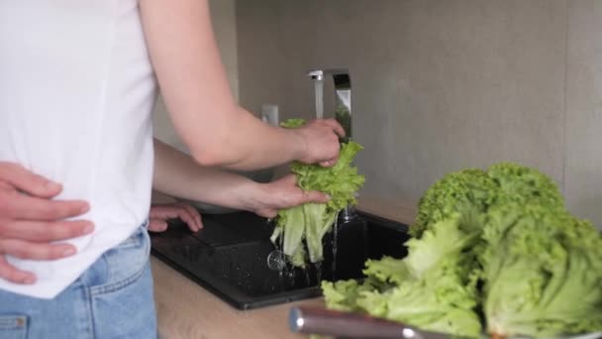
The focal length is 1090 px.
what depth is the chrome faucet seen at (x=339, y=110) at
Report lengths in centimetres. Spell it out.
two hundred thirty-eight centimetres

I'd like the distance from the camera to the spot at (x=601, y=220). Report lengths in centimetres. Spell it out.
two hundred centimetres

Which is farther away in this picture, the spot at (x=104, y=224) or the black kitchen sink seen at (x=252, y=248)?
the black kitchen sink seen at (x=252, y=248)

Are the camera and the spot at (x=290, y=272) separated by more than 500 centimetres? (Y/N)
N

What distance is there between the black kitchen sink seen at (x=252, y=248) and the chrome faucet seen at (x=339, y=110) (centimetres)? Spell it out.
thirty-nine centimetres

